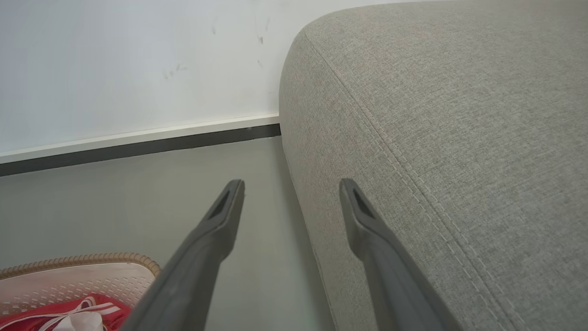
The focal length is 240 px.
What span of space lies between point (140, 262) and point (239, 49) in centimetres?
41.8

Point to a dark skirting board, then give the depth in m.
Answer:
(133, 146), 0.596 m

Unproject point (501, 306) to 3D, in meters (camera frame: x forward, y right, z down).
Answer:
(0.096, 0.093, 0.063)

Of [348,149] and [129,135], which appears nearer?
[348,149]

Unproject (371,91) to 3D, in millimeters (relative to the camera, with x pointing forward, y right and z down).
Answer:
(202, 66, -63)

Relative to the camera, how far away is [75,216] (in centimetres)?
49.3

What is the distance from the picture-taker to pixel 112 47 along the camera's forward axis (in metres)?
0.449

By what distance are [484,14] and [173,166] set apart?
63.3 cm

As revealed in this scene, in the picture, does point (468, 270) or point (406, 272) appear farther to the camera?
point (468, 270)

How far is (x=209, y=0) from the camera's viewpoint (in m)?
0.431

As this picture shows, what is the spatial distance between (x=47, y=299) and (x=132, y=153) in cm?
37.3

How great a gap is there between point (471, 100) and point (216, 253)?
0.609 feet

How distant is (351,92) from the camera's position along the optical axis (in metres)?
0.216

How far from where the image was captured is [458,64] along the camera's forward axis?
18.9cm

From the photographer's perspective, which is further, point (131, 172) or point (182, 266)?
point (131, 172)

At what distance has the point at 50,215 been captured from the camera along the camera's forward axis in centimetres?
49.5

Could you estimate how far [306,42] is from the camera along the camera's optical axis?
1.030 feet

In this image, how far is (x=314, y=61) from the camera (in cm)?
28.2
